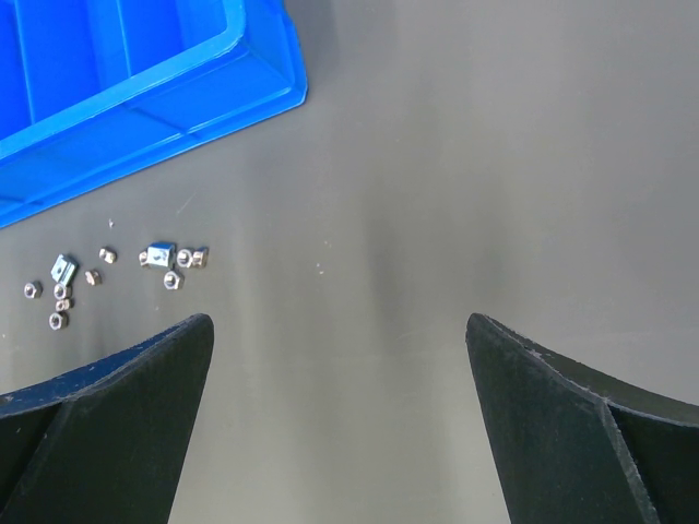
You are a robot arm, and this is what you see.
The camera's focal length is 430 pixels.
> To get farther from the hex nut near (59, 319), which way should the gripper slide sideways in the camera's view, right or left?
right
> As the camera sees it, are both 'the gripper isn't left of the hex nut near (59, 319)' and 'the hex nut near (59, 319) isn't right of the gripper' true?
yes
